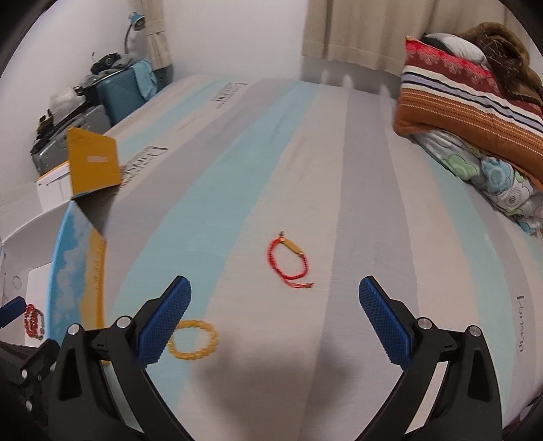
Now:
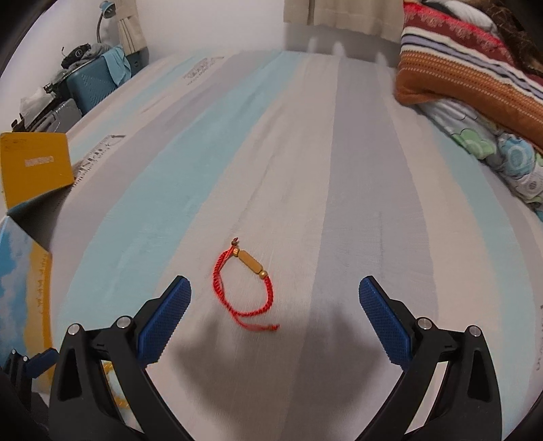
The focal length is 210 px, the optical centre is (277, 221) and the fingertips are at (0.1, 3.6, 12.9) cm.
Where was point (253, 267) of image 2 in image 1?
[295, 249]
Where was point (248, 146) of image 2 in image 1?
[281, 168]
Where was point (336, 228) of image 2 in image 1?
[346, 230]
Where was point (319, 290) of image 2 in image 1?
[335, 273]
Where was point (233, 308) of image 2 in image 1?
[283, 273]
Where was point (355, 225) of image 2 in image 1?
[359, 230]
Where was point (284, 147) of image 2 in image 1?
[308, 170]
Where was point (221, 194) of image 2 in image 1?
[266, 203]
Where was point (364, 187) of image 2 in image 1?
[366, 202]
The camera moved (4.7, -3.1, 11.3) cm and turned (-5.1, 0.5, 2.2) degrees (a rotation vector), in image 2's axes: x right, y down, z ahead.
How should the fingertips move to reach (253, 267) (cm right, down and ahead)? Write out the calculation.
In image 1: (295, 249)
Lens distortion: small
With the camera's turn undone = (295, 249) rotated by (5.1, -0.5, -2.2) degrees = (294, 229)
Disparity in x = 294 - 253 = 41 px
Pixels from centre = 294 - 277 = 17 px
Depth = (focal length * move right - pixels from centre * move ahead) / disparity = (210 * 4.7 - 17 * 11.3) / 41 = (987 - 192.1) / 41 = 794.9 / 41 = 19.4 cm
Right of the camera ~ -2.2 cm
Down from the camera ~ 4.4 cm
Offset = (right, down, depth) - fingertips = (-2.2, 4.4, 19.4) - (0.1, 3.6, 12.9) = (-2.3, 0.8, 6.5) cm
Would the fingertips close on that exact spot? no
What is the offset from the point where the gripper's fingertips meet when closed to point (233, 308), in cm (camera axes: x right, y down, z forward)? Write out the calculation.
In image 1: (283, 273)
Lens distortion: too large to triangulate
Depth by eye ~ 17.3 cm
Right of the camera ~ -3.9 cm
Down from the camera ~ 7.8 cm
Offset = (right, down, depth) - fingertips = (-3.9, 7.8, 17.3) - (0.1, 3.6, 12.9) = (-4.0, 4.2, 4.4) cm
Would the fingertips close on that exact spot? no
